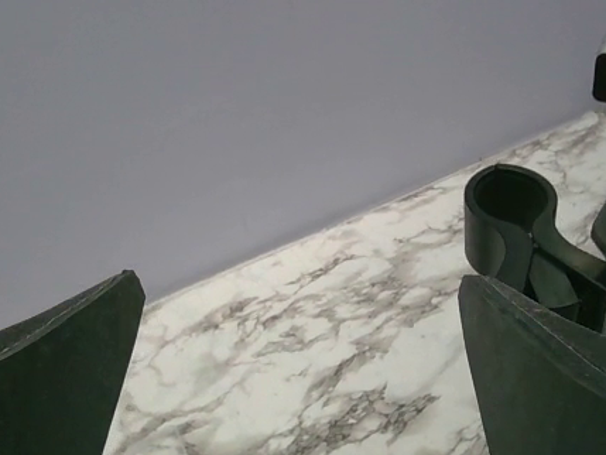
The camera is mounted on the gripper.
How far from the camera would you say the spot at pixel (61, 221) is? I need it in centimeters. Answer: 67.6 cm
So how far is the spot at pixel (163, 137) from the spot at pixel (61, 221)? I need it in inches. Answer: 6.2 in
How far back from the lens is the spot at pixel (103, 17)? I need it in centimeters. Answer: 58.4 cm
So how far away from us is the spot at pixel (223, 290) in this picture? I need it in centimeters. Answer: 76.5 cm
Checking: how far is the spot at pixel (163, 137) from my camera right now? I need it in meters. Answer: 0.673 m
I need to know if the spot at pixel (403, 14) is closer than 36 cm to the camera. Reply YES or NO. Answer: NO
